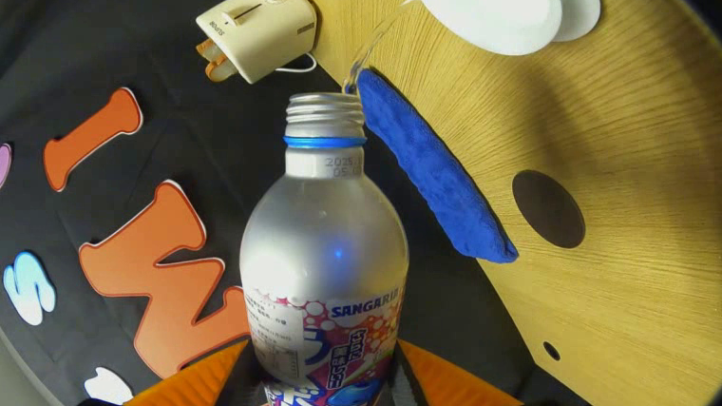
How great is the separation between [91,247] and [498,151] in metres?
0.74

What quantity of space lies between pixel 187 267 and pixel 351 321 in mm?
484

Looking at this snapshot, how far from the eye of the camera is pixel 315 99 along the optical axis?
0.09 m

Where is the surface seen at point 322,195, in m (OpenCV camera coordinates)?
(-0.012, -0.003, 0.093)

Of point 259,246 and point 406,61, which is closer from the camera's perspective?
point 259,246

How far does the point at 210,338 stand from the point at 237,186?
32.1 cm

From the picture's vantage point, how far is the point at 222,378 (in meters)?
0.09

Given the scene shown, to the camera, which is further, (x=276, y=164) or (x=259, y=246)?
(x=276, y=164)

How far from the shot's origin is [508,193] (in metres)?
0.29

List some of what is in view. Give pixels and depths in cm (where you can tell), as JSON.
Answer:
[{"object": "water bottle", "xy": [324, 257]}, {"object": "blue folded cloth", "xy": [433, 170]}, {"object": "wooden table", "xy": [661, 161]}, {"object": "round dark coaster", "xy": [548, 208], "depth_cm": 23.9}]

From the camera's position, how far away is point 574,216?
210mm

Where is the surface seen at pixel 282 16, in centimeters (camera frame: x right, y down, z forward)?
(-9.8, -30.4, 34.6)

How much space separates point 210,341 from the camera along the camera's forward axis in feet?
1.46

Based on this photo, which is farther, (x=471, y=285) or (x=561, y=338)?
(x=471, y=285)

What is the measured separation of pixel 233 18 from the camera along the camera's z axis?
1.043 ft

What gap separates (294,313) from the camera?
0.09 meters

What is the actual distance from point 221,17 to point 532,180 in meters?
0.44

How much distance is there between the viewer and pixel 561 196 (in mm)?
213
